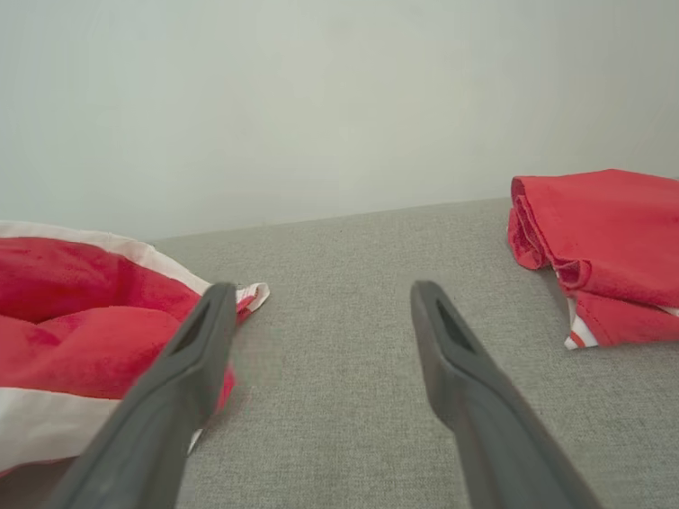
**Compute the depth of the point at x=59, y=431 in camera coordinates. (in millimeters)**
181 mm

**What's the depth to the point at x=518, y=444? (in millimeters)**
69 mm

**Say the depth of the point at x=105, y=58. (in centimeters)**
50.8 cm

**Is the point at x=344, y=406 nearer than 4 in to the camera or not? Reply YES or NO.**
NO

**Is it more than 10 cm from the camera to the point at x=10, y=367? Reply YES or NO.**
YES

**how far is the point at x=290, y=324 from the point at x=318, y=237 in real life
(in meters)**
0.117 m

